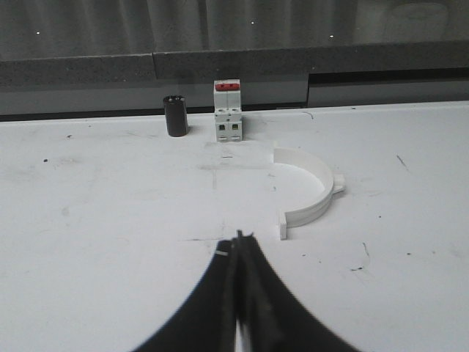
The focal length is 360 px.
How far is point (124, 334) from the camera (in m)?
0.262
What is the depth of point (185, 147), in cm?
48.0
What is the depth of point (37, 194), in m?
0.406
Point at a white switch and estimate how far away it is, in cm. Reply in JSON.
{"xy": [228, 110], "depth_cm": 46.9}
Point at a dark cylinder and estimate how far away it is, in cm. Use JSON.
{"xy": [174, 116], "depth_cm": 48.7}
